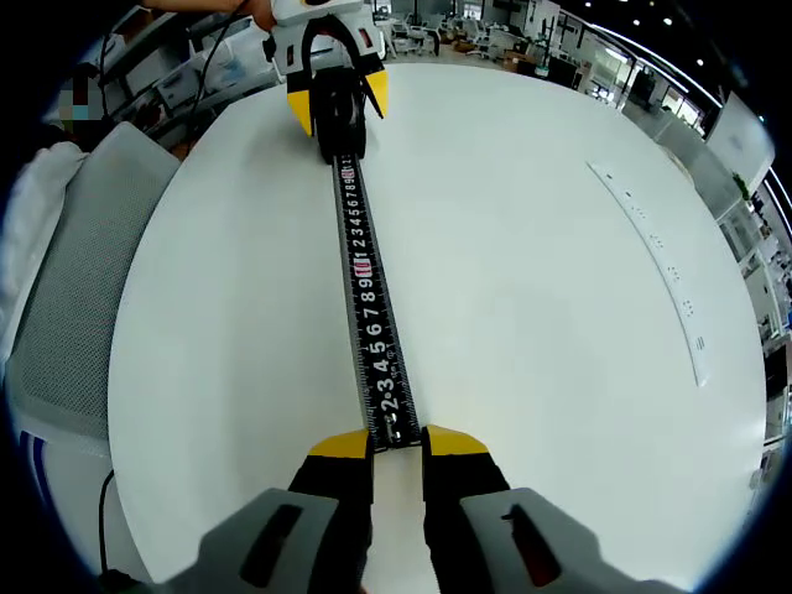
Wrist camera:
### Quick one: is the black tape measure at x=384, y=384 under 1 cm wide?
No.

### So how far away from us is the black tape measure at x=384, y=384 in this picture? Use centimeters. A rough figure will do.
12 cm.

